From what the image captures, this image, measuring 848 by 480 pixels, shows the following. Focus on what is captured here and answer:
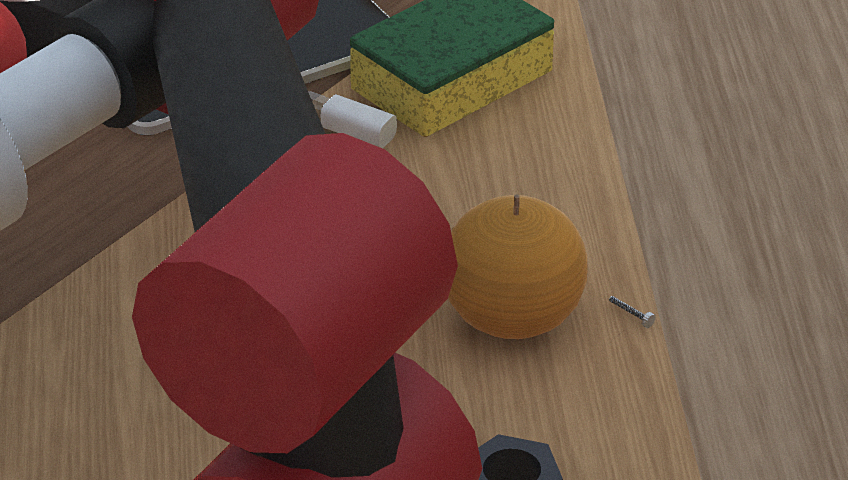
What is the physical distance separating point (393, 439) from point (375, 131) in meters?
0.47

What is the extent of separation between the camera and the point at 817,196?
238.3 cm

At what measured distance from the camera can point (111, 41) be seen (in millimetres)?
1214

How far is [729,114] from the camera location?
8.126 ft

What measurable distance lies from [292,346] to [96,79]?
39.6 centimetres

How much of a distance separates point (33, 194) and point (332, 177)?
49.4 cm

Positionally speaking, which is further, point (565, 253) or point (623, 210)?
point (623, 210)

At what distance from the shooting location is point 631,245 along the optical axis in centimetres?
132.0

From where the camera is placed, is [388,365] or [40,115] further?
[40,115]

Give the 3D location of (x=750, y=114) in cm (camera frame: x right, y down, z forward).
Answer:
(29.4, -11.3, 247.7)

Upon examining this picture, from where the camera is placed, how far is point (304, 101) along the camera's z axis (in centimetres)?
104.2

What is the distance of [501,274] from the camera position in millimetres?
1226

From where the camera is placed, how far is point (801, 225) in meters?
2.35

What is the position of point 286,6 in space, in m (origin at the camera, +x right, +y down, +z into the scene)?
(-0.063, -0.107, 1.266)

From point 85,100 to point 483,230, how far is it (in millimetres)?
186

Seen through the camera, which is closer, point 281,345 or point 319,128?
point 281,345

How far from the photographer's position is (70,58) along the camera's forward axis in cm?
121.2
